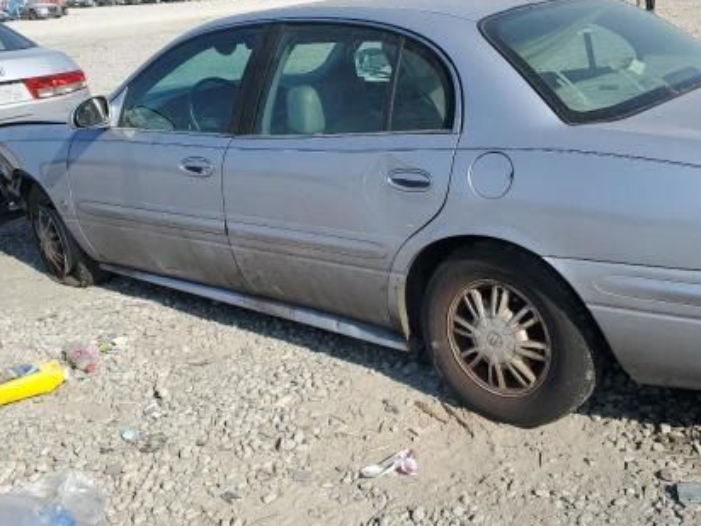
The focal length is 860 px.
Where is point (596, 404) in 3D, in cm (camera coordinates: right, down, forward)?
(96, 55, 334)

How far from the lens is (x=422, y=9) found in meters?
3.46

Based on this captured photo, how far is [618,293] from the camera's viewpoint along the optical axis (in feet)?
8.82

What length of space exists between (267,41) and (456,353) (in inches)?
63.6

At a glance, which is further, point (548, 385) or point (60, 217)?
point (60, 217)

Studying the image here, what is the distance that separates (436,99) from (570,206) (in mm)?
736

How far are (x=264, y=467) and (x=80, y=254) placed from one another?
2341mm

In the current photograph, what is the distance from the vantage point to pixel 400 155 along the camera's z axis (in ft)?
10.5

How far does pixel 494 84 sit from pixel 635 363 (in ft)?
3.53

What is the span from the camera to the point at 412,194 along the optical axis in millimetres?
3144

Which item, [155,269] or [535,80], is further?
[155,269]

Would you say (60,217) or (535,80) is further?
(60,217)

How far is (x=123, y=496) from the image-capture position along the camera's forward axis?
3.18 meters

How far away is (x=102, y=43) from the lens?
25.4 m

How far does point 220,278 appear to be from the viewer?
4.16 meters

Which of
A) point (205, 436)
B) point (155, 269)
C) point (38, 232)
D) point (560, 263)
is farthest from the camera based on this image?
point (38, 232)

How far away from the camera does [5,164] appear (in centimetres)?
537

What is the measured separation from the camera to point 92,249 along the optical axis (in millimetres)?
4881

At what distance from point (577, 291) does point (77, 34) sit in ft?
101

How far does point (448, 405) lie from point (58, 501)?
1.46 m

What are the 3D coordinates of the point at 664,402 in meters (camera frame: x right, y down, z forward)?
(1.22, 0.54, 3.29)

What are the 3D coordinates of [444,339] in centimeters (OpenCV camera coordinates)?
(36, 29, 330)

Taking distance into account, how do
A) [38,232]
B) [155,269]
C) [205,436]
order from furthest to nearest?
[38,232], [155,269], [205,436]
